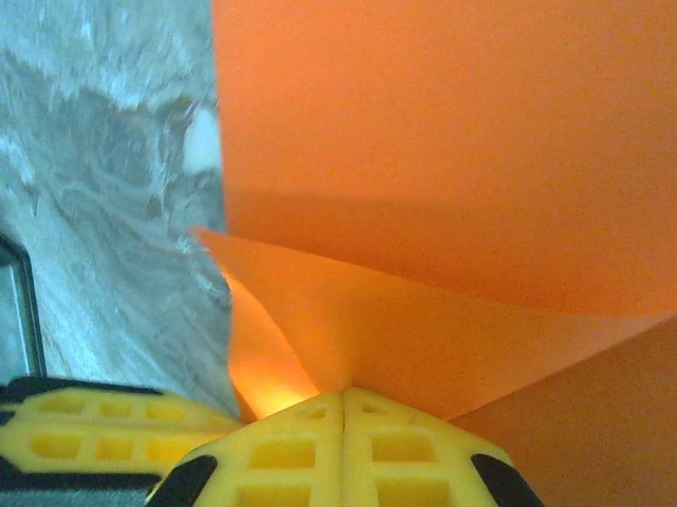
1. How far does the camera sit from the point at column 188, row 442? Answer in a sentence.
As far as I can tell, the point at column 188, row 442 is 4.1 in from the camera.
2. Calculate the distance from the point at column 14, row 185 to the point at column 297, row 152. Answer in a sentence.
As the crow flies, the point at column 14, row 185 to the point at column 297, row 152 is 7.2 in.
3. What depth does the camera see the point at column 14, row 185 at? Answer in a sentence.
The point at column 14, row 185 sits 7.7 in from the camera.
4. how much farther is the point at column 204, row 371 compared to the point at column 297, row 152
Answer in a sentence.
The point at column 204, row 371 is farther from the camera than the point at column 297, row 152 by 1.7 in.
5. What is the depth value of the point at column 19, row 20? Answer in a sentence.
The point at column 19, row 20 appears at a camera distance of 6.0 in.
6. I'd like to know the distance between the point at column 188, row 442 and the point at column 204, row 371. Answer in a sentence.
The real-world distance between the point at column 188, row 442 and the point at column 204, row 371 is approximately 1.1 in.
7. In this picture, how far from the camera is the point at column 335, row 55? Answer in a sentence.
The point at column 335, row 55 lies at roughly 3.0 in from the camera.
